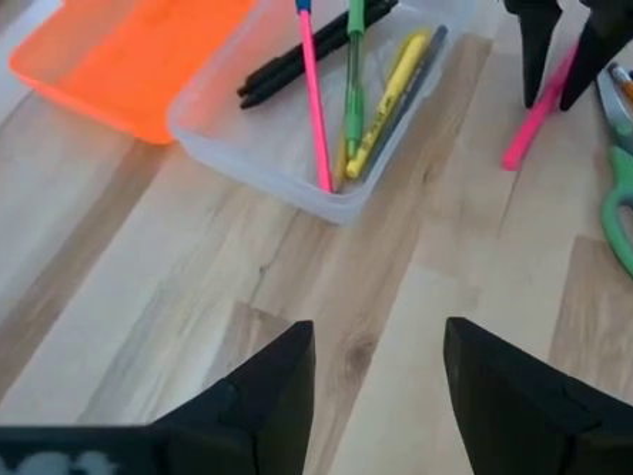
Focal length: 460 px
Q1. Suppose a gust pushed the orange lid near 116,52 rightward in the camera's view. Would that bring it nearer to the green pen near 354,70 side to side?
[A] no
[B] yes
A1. B

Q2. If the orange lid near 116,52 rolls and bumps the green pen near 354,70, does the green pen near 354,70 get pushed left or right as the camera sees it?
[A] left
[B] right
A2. B

